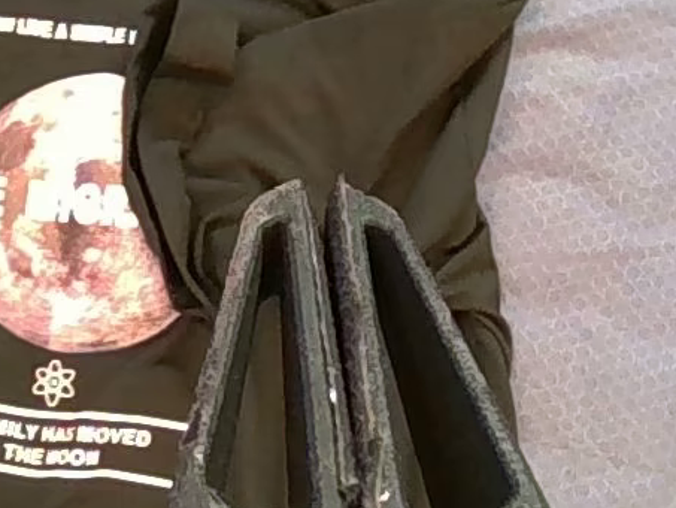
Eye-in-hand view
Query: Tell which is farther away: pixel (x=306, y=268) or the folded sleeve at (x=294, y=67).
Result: The folded sleeve at (x=294, y=67) is farther.
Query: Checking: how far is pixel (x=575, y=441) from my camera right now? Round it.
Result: Approximately 0.47 metres.
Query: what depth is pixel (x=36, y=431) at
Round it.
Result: The depth is 0.43 metres.
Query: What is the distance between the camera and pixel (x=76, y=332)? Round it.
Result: About 0.44 metres from the camera.
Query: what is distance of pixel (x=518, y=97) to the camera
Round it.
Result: Close to 0.50 metres.
